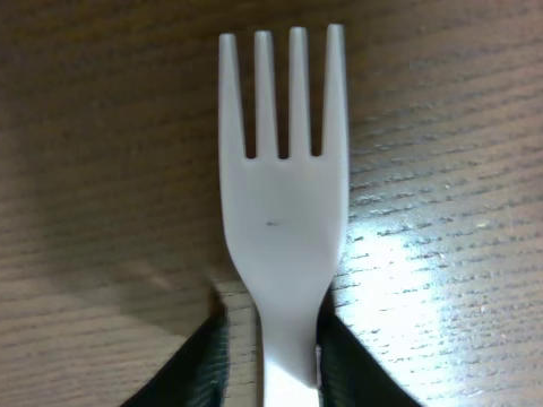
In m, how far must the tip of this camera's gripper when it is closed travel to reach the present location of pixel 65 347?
0.05

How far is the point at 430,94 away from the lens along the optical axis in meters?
0.07

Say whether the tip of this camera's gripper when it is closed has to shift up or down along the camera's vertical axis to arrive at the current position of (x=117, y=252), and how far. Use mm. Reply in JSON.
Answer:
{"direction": "up", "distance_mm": 23}

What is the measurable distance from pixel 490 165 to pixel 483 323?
46mm

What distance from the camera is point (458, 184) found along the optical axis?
7.8 cm

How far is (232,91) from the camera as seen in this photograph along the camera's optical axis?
2.71 inches

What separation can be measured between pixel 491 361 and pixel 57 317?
0.385 ft

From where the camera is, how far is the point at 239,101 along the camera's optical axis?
2.75 inches

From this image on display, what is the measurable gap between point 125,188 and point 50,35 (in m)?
0.03

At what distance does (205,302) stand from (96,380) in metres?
0.04

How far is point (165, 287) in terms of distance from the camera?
8.7 centimetres

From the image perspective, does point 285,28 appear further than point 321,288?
No

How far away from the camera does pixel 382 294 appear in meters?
0.09

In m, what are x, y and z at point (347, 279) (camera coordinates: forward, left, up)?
(0.088, -0.018, -0.018)

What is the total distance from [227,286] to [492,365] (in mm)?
79

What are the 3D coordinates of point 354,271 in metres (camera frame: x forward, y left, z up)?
(0.087, -0.020, -0.016)

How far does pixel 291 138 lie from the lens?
0.240ft

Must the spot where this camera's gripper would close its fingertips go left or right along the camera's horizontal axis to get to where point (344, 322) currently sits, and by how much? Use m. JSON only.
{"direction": "right", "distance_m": 0.021}

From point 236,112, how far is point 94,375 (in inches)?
3.28

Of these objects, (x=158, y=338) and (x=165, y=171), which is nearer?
(x=165, y=171)

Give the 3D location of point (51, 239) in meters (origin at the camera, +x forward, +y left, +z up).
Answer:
(0.080, 0.049, -0.008)

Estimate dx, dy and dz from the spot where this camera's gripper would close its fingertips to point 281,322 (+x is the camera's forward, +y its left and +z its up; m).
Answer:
(-0.005, -0.004, 0.005)

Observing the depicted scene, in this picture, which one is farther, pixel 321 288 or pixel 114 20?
pixel 321 288

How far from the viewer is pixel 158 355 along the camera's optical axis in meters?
0.10

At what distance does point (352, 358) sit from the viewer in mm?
69
